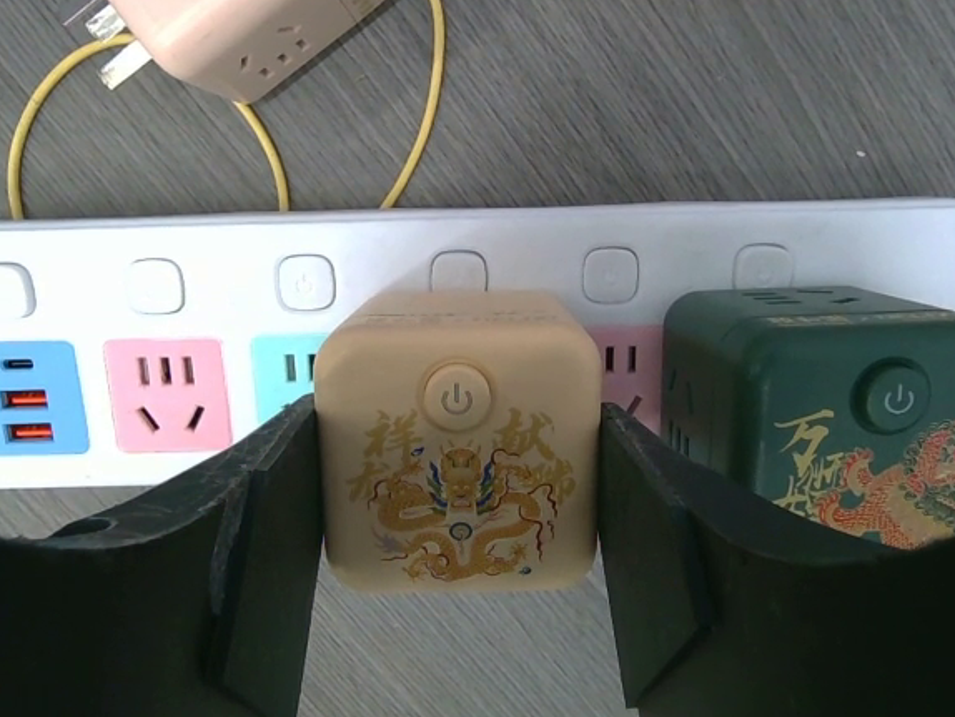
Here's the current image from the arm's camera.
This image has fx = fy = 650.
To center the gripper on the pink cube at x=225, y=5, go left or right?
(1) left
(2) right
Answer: 1
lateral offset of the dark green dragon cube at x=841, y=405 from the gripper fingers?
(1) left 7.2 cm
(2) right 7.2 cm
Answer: 2
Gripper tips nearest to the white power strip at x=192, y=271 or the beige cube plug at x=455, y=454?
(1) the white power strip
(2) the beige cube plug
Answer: 2
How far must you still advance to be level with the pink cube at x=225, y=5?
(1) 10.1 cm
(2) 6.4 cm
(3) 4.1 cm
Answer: 2
